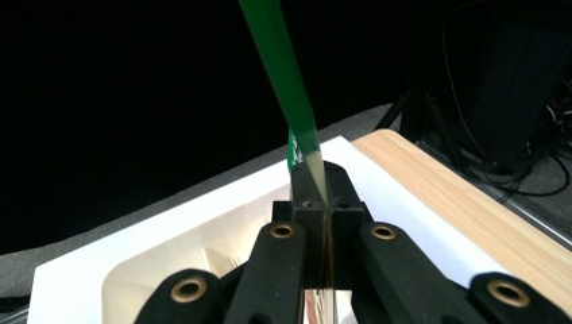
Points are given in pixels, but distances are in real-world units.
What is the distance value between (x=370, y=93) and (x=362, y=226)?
4.277 ft

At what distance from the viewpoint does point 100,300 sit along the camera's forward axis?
25.6cm

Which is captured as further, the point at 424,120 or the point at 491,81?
the point at 424,120

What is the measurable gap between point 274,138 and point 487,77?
2.762 ft

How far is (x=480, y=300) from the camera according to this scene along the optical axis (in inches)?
2.06

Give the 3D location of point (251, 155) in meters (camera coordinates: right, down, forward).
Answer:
(-0.136, -0.023, 1.175)

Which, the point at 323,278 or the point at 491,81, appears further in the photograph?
the point at 491,81

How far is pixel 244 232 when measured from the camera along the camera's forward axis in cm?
34.2

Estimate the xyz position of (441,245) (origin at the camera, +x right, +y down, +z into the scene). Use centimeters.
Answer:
(18.8, 10.0, 35.2)

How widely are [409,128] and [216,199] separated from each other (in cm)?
119.6

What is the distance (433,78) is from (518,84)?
0.314 m

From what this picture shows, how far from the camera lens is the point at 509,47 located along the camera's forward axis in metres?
0.999

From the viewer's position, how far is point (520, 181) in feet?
4.048

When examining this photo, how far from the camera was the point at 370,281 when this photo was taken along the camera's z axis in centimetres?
6.6

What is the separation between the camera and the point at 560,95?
1116mm

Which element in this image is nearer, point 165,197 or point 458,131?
point 165,197

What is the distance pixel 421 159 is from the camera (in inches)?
19.39
